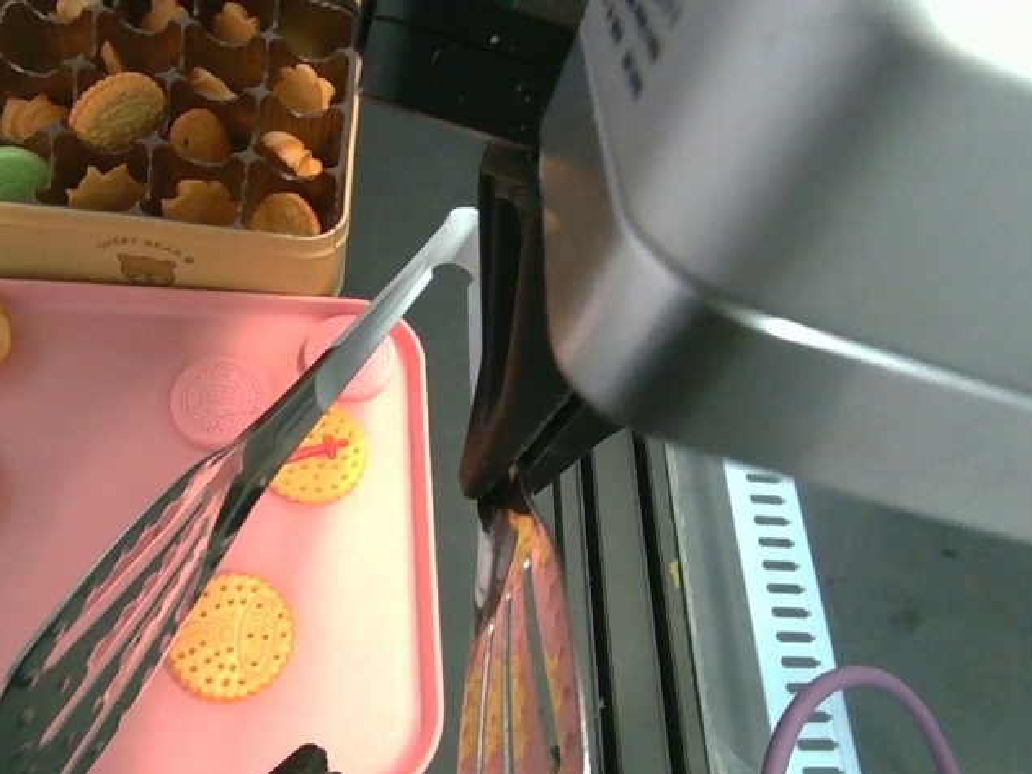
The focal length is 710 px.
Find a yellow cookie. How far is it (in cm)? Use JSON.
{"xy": [234, 640], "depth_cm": 27.0}
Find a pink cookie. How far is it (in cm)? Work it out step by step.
Pixel: (219, 395)
Opposite edges: (182, 432), (248, 366)
Apparent size = sqrt((248 - 182)**2 + (432 - 366)**2) = 93 px
Real size ~ 4.2 cm
Depth = focal length * real size / apparent size = 710 * 4.2 / 93 = 32.1 cm
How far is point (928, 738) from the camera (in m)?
0.28
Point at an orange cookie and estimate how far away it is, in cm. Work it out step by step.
Pixel: (320, 474)
Opposite edges: (299, 501), (359, 425)
Apparent size = sqrt((359 - 299)**2 + (501 - 425)**2) = 97 px
Real size ~ 4.4 cm
Depth = focal length * real size / apparent size = 710 * 4.4 / 97 = 32.2 cm
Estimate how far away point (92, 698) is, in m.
0.10
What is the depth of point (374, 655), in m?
0.29
